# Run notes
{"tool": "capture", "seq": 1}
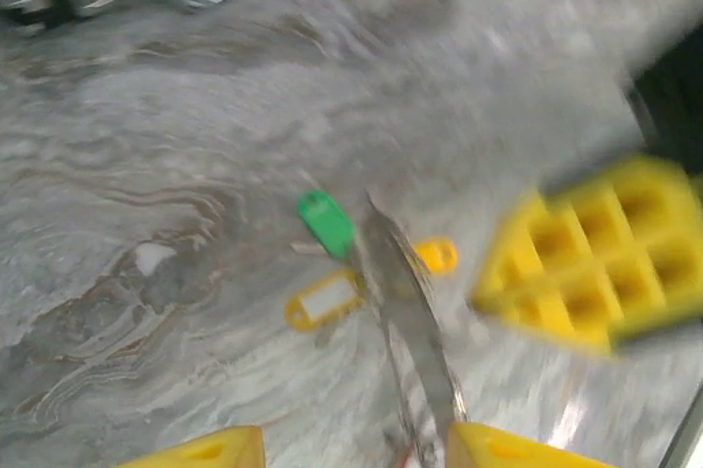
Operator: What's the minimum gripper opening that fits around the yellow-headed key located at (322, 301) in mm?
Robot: 24 millimeters
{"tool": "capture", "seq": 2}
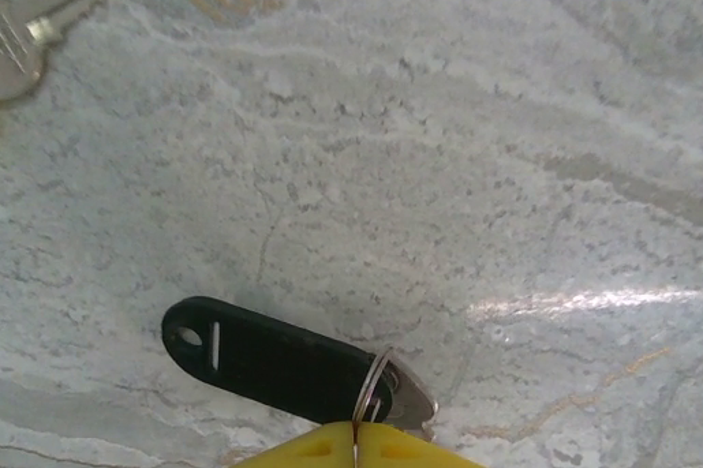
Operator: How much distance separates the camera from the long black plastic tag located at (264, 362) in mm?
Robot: 108 millimeters
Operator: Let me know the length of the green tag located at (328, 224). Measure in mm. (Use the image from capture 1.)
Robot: 46 millimeters
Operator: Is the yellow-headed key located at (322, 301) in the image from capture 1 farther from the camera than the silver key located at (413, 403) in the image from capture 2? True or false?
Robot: True
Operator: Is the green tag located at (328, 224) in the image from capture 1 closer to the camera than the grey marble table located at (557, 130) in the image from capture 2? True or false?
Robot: False
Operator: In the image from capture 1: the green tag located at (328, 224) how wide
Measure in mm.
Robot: 24 millimeters
